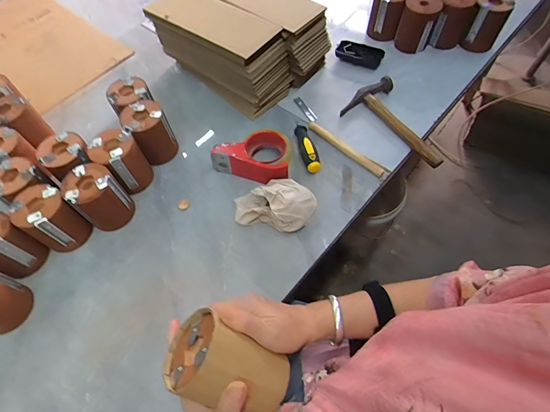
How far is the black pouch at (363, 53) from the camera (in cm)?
85.2
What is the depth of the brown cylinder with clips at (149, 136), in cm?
67.1
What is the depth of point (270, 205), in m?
0.583
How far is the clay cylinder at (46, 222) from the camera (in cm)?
57.8
